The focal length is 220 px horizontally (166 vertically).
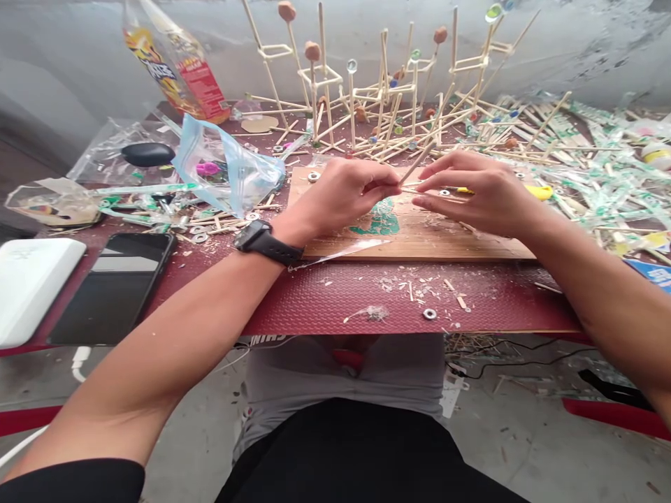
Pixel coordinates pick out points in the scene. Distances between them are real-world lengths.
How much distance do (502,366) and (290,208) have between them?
1.317 m

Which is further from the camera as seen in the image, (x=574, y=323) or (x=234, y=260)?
(x=574, y=323)

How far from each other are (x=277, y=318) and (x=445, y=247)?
0.220m

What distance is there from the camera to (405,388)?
1.510ft

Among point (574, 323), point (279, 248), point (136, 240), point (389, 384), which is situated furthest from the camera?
point (389, 384)

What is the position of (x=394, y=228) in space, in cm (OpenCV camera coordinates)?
(7.5, -4.0, 27.6)

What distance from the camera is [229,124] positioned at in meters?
0.435

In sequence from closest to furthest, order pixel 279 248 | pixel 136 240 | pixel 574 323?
pixel 279 248 < pixel 574 323 < pixel 136 240

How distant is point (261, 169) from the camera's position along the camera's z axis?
1.016 ft

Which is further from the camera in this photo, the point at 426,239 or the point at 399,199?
the point at 399,199

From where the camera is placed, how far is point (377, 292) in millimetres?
251

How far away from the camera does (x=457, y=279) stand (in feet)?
0.843

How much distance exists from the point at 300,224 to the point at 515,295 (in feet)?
0.869

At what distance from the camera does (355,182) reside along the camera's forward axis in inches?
7.84

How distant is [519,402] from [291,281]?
1309 mm

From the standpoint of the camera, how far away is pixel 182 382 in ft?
0.628

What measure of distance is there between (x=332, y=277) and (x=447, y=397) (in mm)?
1068

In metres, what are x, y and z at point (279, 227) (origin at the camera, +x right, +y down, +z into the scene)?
(-0.053, -0.031, 0.213)

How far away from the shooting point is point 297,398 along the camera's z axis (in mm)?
432

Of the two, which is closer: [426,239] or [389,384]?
[426,239]

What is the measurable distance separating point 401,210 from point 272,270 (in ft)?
0.636

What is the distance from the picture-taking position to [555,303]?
23.7cm

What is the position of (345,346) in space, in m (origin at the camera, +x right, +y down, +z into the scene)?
(0.035, 0.425, 0.738)
